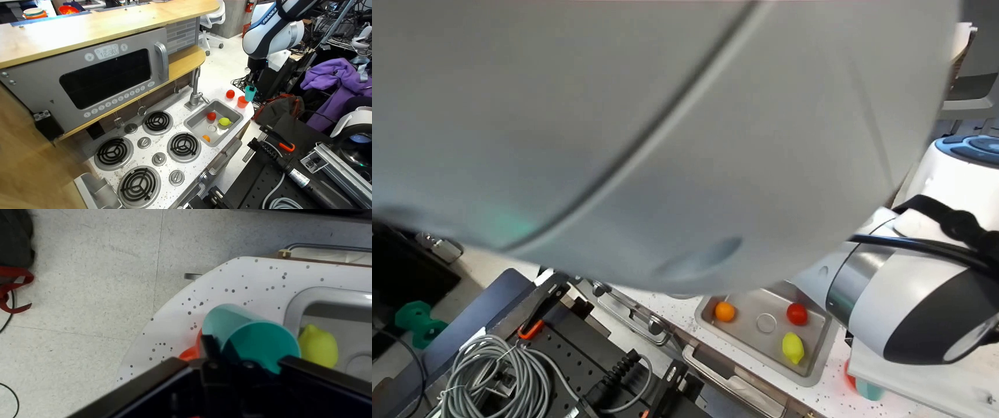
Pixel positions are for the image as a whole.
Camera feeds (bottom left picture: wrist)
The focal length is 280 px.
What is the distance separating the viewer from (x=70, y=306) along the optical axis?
0.833 meters

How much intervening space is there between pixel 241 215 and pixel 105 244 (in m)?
0.399

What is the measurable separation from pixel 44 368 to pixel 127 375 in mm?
706

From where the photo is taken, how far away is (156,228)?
80.5cm

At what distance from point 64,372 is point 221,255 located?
60.4cm

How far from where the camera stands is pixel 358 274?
25.8 cm

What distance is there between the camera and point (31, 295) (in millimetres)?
831

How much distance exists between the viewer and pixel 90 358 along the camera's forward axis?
0.849 metres

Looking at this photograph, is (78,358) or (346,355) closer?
(346,355)

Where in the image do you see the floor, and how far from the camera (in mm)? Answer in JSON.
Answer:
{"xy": [100, 292], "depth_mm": 827}

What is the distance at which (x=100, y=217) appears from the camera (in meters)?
0.802

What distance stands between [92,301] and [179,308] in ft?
2.067

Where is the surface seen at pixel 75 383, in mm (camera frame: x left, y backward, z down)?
(352, -858, 223)

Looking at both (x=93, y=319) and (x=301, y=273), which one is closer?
(x=301, y=273)

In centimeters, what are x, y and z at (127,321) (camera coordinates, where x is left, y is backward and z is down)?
(17.8, -83.6, 2.5)

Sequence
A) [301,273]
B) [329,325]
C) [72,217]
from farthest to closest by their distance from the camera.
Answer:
[72,217], [329,325], [301,273]

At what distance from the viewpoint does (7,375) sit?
0.861 metres

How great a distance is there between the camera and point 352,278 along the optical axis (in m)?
0.258
